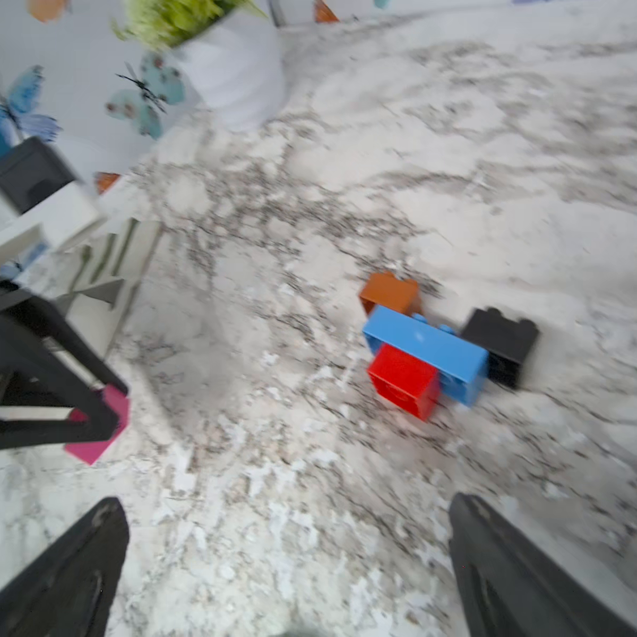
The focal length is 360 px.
Along the gripper's own up/down axis, how far is the orange brick near (389,293) from the gripper's pointing line? (Unit: cm) Answer: Up: 0.3 cm
Which way is the orange brick near (389,293) from the fingertips, left or right, and how far? (Unit: cm) Answer: Right: 6.5 cm
gripper to the red brick near (405,380): go left or go right? Answer: Right
How much farther forward along the tool axis is the blue brick near (427,351) than the fingertips? (Unit: cm) Answer: 9.7 cm
How far forward of the tool tip is the red brick near (405,380), along the tool axis? (Unit: cm) Answer: 8.9 cm
